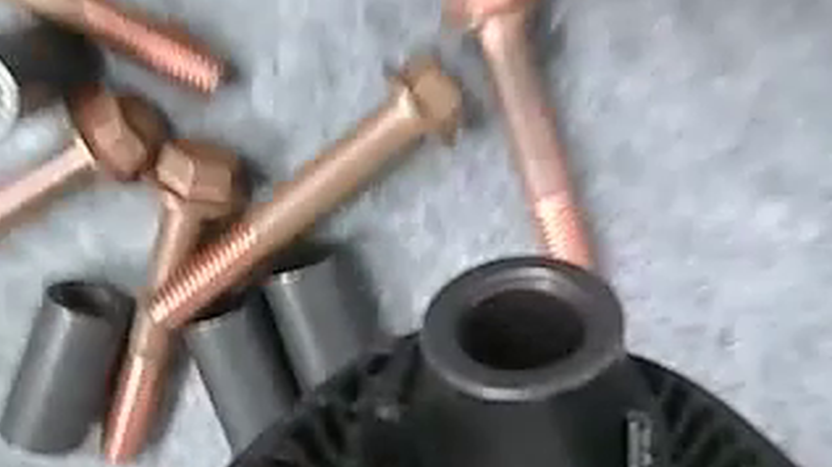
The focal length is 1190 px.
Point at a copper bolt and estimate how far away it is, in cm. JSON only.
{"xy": [426, 101], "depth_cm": 22.0}
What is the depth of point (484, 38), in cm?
21.7
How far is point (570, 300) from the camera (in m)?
0.124
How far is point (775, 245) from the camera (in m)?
0.239
